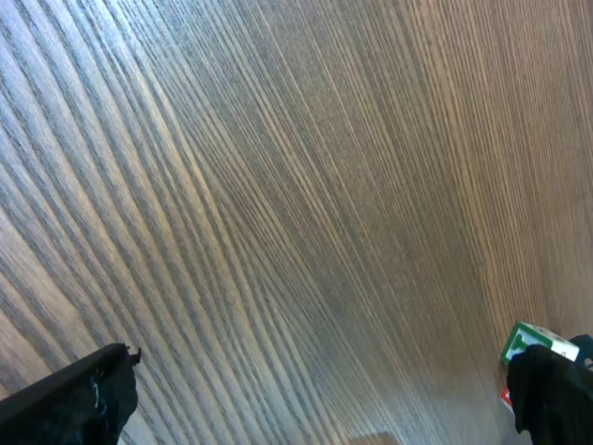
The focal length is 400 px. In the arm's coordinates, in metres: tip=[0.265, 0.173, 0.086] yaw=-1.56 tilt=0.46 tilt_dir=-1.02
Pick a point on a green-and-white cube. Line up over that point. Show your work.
Green-and-white cube: pixel (529, 334)
Going straight down, the gripper lands at: (243, 250)
Offset right in the image ≈ 0.185 m
Offset up in the image ≈ -0.077 m
Image right, in the arm's axes = (cos(yaw), sin(yaw)) = (cos(-1.56), sin(-1.56)) = (0.011, -1.000)
Image up, in the arm's axes = (-sin(yaw), cos(yaw)) = (1.000, 0.011)
Move = offset right * image right + offset up * image up = 0.185 * (0.011, -1.000) + (-0.077) * (1.000, 0.011) = (-0.075, -0.186) m
Target = tip + move = (0.265, 0.173) + (-0.075, -0.186) = (0.190, -0.013) m
Length of the move = sqrt((-0.075)^2 + (-0.186)^2) = 0.201 m
Lined up to begin with (within 0.02 m)? 0.201 >= 0.02, so no
